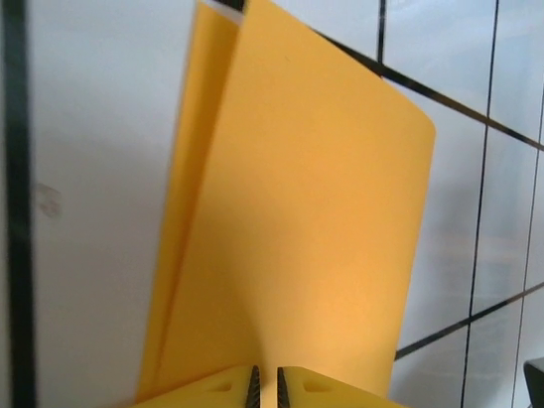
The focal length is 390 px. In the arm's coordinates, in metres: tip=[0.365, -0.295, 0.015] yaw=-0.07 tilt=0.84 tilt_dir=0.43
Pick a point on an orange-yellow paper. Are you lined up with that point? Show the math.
Orange-yellow paper: pixel (294, 275)
Going straight down, the gripper lands at: (252, 376)
Gap right in the picture ≈ 0.015 m
Gap up in the picture ≈ 0.023 m
Picture right, in the arm's axes = (cos(yaw), sin(yaw)) = (cos(-0.07), sin(-0.07)) = (0.998, -0.070)
Picture up, in the arm's axes = (-sin(yaw), cos(yaw)) = (0.070, 0.998)
Move = gap right × picture right + gap up × picture up = 0.015 × (0.998, -0.070) + 0.023 × (0.070, 0.998) = (0.017, 0.022) m
Goal = tip + move = (0.365, -0.295) + (0.017, 0.022) = (0.382, -0.273) m
Length of the move = √(0.017² + 0.022²) = 0.028 m
Lined up (within 0.02 m)? 0.028 ≥ 0.02, so no
